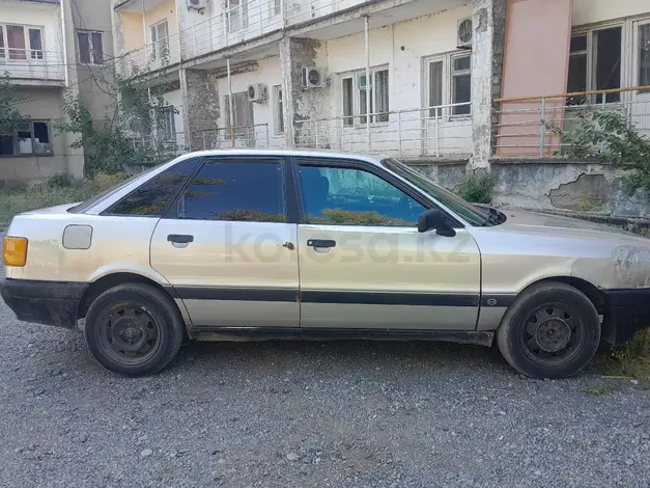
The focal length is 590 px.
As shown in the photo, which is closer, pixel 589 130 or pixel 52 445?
pixel 52 445

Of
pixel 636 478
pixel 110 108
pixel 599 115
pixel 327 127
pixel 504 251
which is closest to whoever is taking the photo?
pixel 636 478

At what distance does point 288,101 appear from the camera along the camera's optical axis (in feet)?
47.3

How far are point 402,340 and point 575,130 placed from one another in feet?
16.6

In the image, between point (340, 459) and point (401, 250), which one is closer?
point (340, 459)

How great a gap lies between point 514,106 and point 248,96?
9802 millimetres

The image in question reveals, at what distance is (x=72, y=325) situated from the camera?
428cm

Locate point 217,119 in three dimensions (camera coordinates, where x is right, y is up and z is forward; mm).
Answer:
(-3449, 3973, 19229)

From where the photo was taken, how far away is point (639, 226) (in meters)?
7.38

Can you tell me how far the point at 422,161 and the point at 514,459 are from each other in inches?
333

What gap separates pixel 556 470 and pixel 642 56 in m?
8.11

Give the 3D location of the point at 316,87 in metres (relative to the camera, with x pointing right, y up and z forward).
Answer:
(-0.20, 3.84, 14.66)

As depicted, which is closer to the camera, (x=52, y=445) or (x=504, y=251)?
(x=52, y=445)

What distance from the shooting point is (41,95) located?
23848mm

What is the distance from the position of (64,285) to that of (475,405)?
2888 mm

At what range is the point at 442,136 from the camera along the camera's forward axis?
478 inches

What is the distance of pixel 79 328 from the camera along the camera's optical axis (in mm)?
4327

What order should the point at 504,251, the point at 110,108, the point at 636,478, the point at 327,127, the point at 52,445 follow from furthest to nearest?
the point at 110,108
the point at 327,127
the point at 504,251
the point at 52,445
the point at 636,478

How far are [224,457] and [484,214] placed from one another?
2.62m

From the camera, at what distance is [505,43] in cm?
983

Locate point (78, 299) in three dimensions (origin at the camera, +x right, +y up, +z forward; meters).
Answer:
(-1.71, -0.39, 4.21)

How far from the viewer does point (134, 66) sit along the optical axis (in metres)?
21.9

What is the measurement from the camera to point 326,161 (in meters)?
4.29
